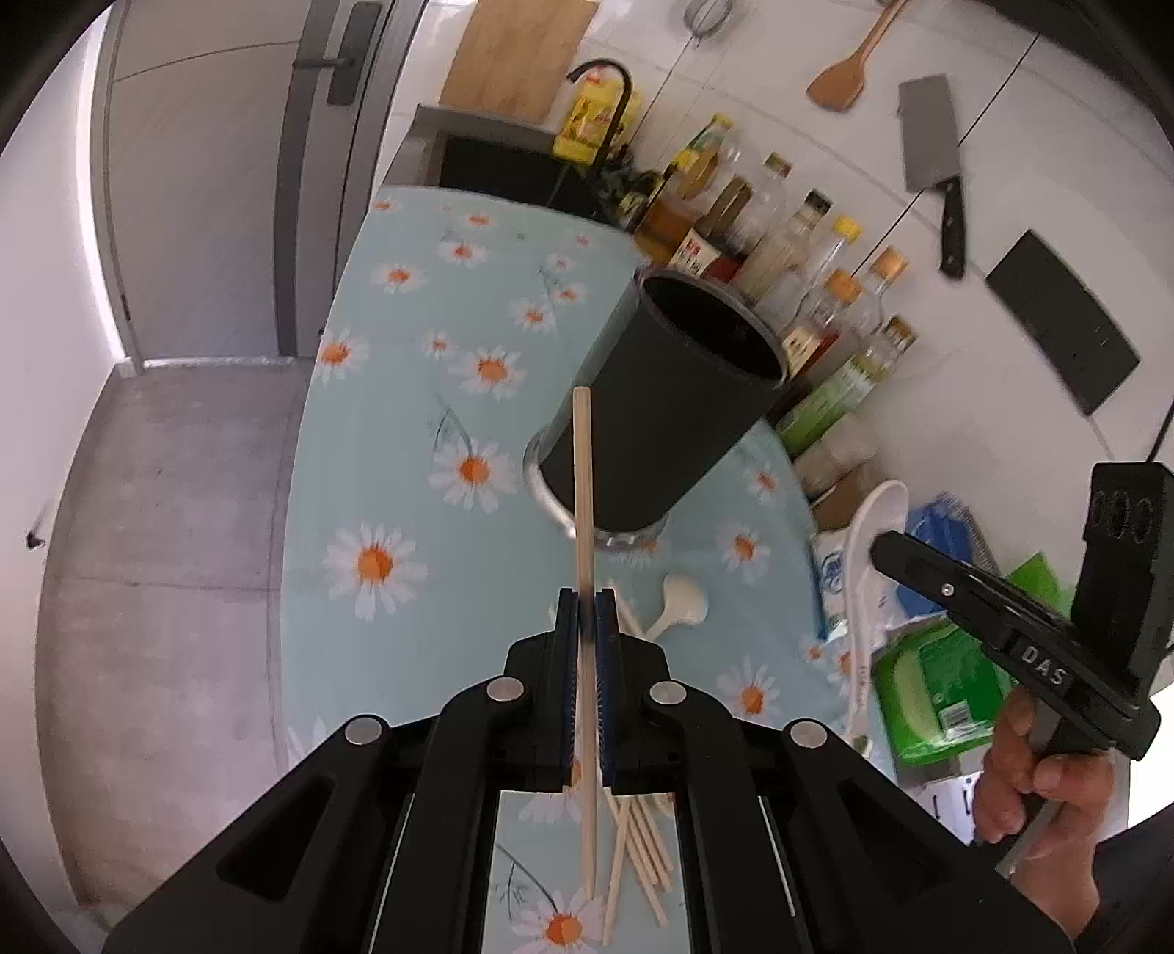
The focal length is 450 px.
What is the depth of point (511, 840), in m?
0.189
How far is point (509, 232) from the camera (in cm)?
52.7
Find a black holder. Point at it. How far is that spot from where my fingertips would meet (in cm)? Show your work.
Where the fingertips would meet: at (589, 609), depth ≈ 13.1 cm
Black holder: at (682, 365), depth ≈ 20.5 cm
Forward = object depth − fingertip depth = 20.5 − 13.1 = 7.4 cm
Right of the fingertips ≈ 4.4 cm
Down from the fingertips ≈ -9.4 cm
Straight-line distance = √(forward² + right² + down²) = √(7.4² + 4.4² + (-9.4)²) = 12.7 cm
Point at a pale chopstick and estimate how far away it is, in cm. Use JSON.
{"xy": [580, 398], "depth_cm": 14.1}
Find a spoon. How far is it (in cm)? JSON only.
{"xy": [687, 604], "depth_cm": 30.4}
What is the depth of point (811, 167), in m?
0.469
